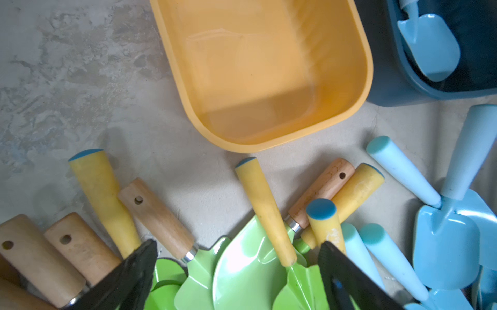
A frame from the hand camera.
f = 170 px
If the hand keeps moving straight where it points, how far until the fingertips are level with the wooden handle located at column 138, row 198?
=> 5.9 centimetres
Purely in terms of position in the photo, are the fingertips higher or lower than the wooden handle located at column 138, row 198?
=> lower
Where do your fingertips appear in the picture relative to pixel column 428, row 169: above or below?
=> below
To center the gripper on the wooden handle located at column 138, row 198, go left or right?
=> left
